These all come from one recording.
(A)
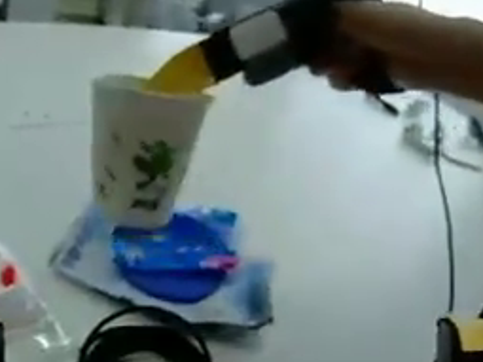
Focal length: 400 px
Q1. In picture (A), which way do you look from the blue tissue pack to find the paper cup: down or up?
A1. Up.

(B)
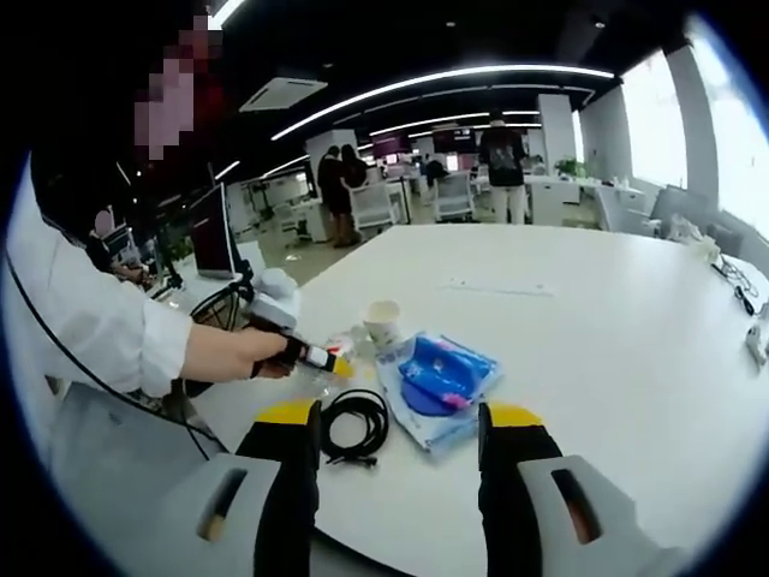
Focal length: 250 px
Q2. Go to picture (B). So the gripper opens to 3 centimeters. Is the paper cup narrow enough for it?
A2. Nope.

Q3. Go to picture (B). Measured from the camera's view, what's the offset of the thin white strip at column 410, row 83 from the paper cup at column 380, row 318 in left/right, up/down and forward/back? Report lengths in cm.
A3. Right: 26.3 centimeters; up: 357.8 centimeters; forward: 273.5 centimeters.

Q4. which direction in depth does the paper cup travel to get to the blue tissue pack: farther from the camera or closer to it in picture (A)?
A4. Farther.

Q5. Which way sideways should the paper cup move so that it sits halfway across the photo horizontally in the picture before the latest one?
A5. Right.

